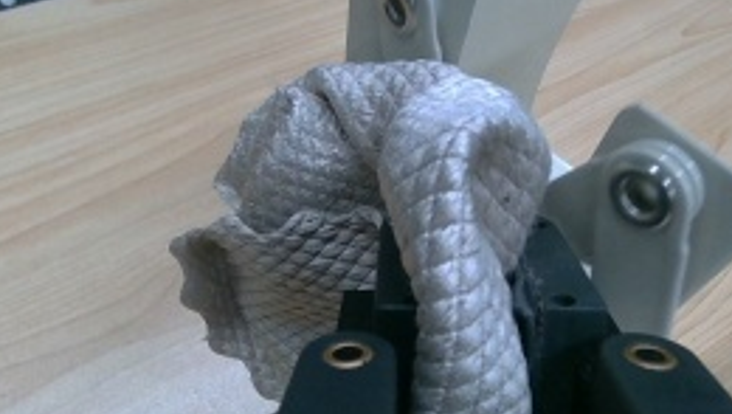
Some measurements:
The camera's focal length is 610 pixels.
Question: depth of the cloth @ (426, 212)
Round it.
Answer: around 8 cm

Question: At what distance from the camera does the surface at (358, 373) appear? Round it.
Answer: around 7 cm

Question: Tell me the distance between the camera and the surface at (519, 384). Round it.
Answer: around 8 cm

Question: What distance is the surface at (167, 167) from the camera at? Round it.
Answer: around 26 cm

